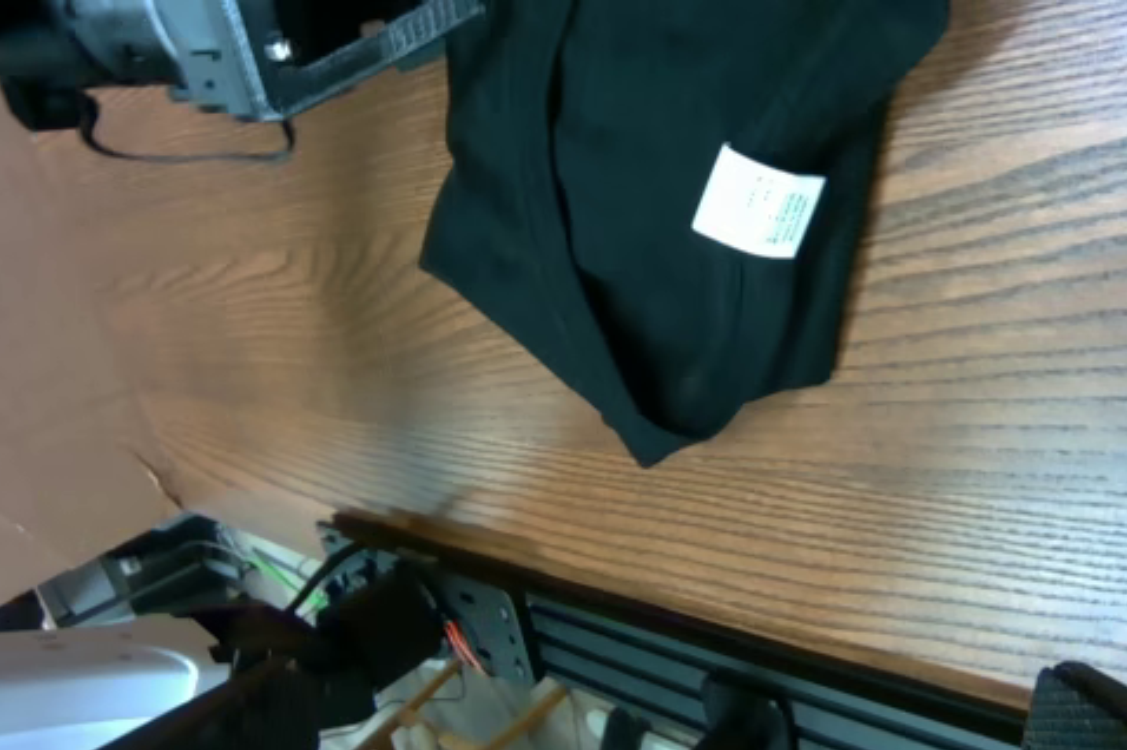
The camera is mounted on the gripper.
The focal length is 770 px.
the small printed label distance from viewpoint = 24 centimetres
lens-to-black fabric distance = 28 centimetres
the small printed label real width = 3 centimetres
